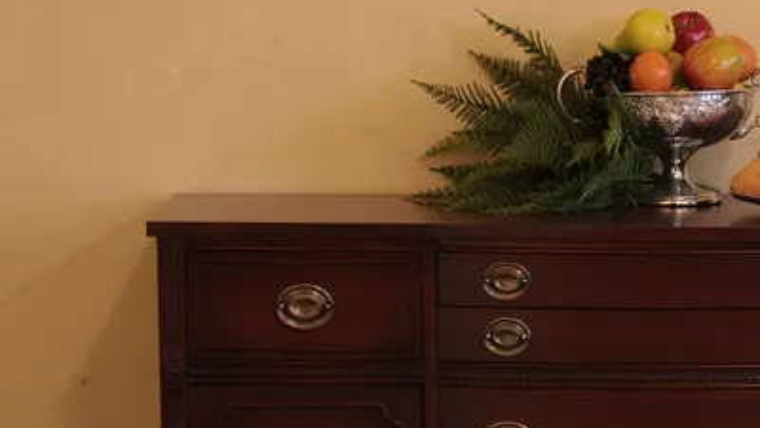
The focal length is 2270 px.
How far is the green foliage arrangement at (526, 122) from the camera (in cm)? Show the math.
Edge pixels: (422, 158), (655, 158)
Real size ≈ 32.7 cm
Size in pixels = 655 - 422 = 233 px
Distance from the camera = focal length * real size / size in pixels = 2270 * 32.7 / 233 = 318.6 cm
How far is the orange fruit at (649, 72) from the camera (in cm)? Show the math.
Edge pixels: (629, 72), (674, 72)
Real size ≈ 6.3 cm
Size in pixels = 674 - 629 = 45 px
Distance from the camera = focal length * real size / size in pixels = 2270 * 6.3 / 45 = 317.8 cm
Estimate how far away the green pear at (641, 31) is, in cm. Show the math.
Edge pixels: (614, 41), (675, 41)
Real size ≈ 8.4 cm
Size in pixels = 675 - 614 = 61 px
Distance from the camera = focal length * real size / size in pixels = 2270 * 8.4 / 61 = 312.6 cm
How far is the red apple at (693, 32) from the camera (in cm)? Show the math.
Edge pixels: (674, 32), (715, 32)
Real size ≈ 5.8 cm
Size in pixels = 715 - 674 = 41 px
Distance from the camera = focal length * real size / size in pixels = 2270 * 5.8 / 41 = 321.1 cm
